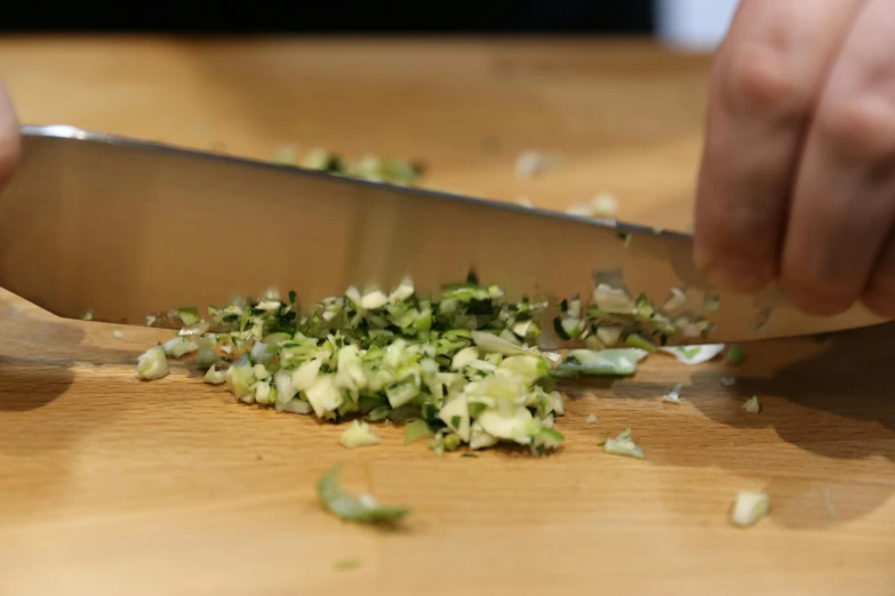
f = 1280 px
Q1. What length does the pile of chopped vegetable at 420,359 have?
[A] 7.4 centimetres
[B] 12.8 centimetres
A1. B

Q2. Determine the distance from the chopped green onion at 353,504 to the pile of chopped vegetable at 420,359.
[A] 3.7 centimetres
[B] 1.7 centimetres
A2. A

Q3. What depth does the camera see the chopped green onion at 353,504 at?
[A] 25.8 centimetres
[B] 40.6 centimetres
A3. A

